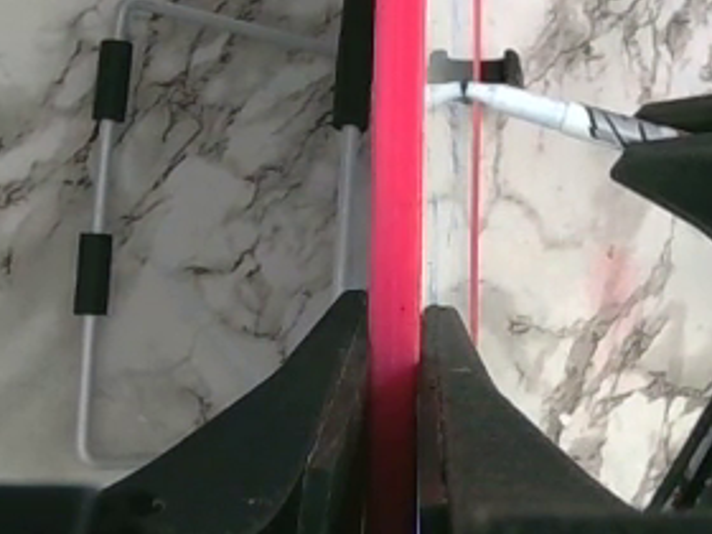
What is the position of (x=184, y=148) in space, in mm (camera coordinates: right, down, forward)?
(-59, -41, 347)

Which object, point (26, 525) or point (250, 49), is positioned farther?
point (250, 49)

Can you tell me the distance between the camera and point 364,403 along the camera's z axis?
102 mm

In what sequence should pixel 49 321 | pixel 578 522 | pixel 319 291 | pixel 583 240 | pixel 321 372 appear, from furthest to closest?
pixel 583 240 > pixel 319 291 > pixel 49 321 > pixel 321 372 > pixel 578 522

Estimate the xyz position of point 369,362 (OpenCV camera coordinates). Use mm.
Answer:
(2, 11, 117)

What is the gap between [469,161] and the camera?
1.378 ft

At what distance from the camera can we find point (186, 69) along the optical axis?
348 mm

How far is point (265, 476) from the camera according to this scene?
84mm

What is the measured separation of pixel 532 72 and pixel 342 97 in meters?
0.110

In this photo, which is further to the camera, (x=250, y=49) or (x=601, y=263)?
(x=601, y=263)

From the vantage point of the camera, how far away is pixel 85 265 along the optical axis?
1.066 feet

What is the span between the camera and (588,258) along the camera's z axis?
0.463m

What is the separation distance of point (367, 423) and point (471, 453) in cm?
1.2

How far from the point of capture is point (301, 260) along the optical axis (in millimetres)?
373

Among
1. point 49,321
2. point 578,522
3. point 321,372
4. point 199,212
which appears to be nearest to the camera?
point 578,522

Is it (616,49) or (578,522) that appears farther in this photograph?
(616,49)

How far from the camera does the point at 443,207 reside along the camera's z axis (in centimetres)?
41.1

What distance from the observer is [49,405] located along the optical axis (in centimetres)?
32.1

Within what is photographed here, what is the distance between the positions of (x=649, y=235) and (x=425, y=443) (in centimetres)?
42.1

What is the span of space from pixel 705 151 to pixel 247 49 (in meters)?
0.175

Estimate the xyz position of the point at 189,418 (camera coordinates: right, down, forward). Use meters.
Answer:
(-0.056, 0.051, 0.347)

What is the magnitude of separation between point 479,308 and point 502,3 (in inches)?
5.36

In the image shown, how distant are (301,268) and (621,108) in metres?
0.200
